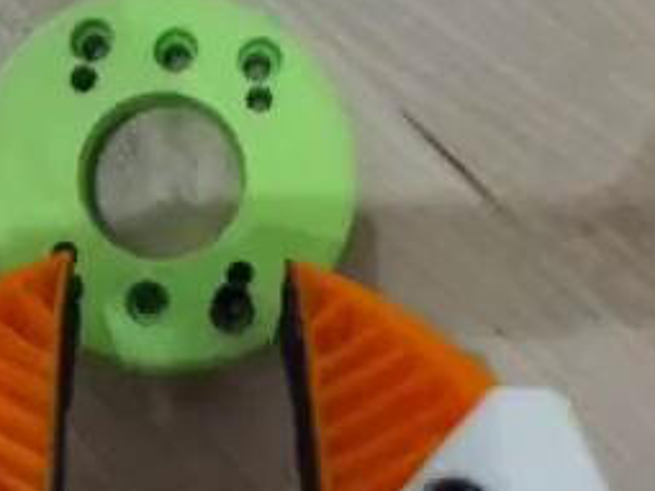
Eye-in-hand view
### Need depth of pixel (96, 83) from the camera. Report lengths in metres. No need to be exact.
0.22 m.

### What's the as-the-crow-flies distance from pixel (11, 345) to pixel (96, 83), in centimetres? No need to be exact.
7 cm.

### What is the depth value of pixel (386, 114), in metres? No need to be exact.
0.24 m.

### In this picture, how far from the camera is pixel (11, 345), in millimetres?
173 mm.

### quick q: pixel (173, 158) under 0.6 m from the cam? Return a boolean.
True

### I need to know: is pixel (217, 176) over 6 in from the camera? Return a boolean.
True

